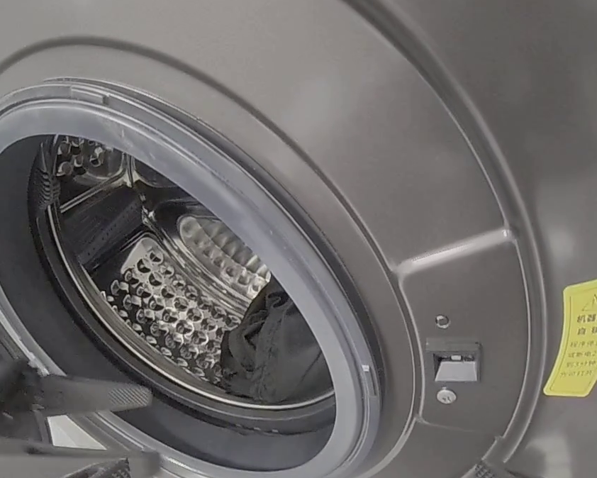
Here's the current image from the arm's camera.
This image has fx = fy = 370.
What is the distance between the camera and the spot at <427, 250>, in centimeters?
~11.9 cm
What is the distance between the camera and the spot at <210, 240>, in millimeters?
~575 mm
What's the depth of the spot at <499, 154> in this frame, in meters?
~0.092 m
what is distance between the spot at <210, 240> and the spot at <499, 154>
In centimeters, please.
~52.1 cm
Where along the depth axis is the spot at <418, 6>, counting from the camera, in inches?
~3.2 in
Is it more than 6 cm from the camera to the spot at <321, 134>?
yes
